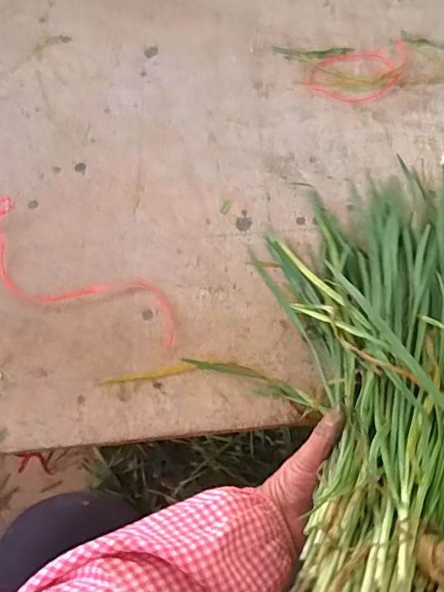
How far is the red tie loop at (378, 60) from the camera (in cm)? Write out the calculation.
Opposite edges: (304, 84), (407, 58)
Real size: about 14.4 cm
Size in pixels = sqrt((407 - 304)^2 + (84 - 58)^2) = 106 px
Focal length: about 490 px
Distance from the camera = focal length * real size / size in pixels = 490 * 14.4 / 106 = 66.6 cm
